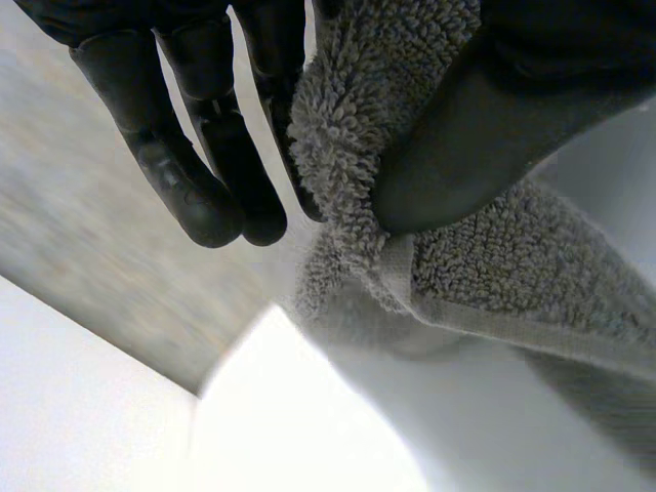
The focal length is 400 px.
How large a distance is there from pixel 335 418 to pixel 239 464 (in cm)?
14.2

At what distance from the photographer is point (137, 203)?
1.895ft

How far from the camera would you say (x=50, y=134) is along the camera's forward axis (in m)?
0.531

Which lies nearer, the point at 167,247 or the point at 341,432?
the point at 341,432

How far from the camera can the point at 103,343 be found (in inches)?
23.18

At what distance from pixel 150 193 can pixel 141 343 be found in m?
0.238

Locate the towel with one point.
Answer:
[462,278]

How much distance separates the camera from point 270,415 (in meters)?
0.421

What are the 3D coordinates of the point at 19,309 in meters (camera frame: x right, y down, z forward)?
(-0.407, 0.079, 0.525)

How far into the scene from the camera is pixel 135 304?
61.3 centimetres

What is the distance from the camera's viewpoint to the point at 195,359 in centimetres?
65.7

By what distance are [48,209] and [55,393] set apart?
251 millimetres

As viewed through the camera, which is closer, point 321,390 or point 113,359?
point 321,390

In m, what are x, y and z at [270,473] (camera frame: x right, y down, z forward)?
(-0.053, 0.200, 0.357)

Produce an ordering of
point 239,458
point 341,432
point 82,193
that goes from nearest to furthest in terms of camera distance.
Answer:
1. point 341,432
2. point 239,458
3. point 82,193

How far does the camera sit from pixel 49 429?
414mm

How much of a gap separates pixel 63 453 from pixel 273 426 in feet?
0.707

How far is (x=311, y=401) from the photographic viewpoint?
1.255 ft
